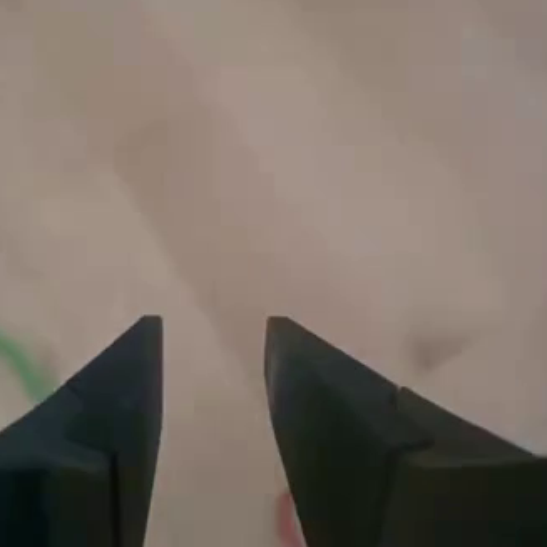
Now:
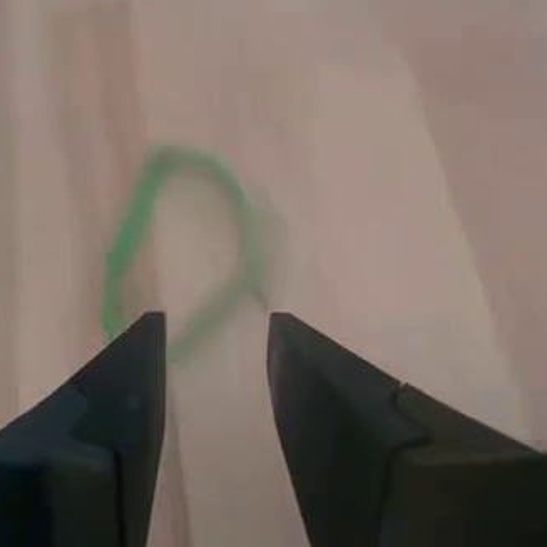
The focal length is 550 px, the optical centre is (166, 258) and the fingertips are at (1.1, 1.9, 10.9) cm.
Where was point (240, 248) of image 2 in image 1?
[30, 393]
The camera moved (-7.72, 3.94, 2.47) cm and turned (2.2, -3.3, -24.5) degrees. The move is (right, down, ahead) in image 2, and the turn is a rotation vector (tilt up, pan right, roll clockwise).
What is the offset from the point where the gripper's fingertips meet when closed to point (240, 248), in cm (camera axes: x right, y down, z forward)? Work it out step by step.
Same point in image 1: (30, 393)
Lens distortion: small
Without the rotation = (30, 393) rotated by (-2.2, 3.3, 24.5) degrees = (14, 351)
Shift in x = 14 - 240 = -226 px
Pixels from centre = 14 - 166 = -152 px
Depth = (focal length * move right - pixels from centre * move ahead) / shift = (550 * (-7.72) - (-152) * 2.47) / (-226) = (-4246 - (-375.44)) / (-226) = -3870.56 / (-226) = 17.1 cm
Right of the camera = (x - centre x) * depth / focal length = (240 - 166) * 17.1 / 550 = 2.3 cm
Down from the camera = (y - centre y) * depth / focal length = (248 - 258) * 17.1 / 550 = -0.3 cm
From the fingertips = (right, down, depth) - fingertips = (2.3, -0.3, 17.1) - (1.1, 1.9, 10.9) = (1.2, -2.2, 6.2) cm
If I closed now, would that point be between the fingertips? no
